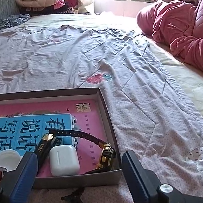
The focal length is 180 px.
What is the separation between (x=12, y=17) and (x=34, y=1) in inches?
16.55

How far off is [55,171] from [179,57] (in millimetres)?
763

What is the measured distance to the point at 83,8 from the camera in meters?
2.306

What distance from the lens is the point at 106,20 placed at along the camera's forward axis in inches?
52.91

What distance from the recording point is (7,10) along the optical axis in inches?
54.01

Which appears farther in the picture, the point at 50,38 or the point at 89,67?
the point at 50,38

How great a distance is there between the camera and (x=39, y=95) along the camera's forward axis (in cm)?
39.5

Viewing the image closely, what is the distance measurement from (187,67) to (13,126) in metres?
0.697

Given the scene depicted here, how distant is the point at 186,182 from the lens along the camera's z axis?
249 millimetres

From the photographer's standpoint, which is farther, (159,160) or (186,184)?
(159,160)

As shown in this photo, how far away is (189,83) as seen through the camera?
56.9cm

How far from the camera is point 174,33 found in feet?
2.601

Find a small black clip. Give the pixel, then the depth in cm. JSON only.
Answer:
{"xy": [74, 199], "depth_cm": 21.0}

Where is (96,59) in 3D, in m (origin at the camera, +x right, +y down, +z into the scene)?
(-0.015, -0.152, 0.631)

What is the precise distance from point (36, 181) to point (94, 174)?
0.271 feet

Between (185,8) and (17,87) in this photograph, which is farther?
(185,8)

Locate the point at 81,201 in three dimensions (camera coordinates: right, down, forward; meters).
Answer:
(-0.026, 0.141, 0.218)

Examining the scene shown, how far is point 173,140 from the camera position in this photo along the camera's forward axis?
325 millimetres
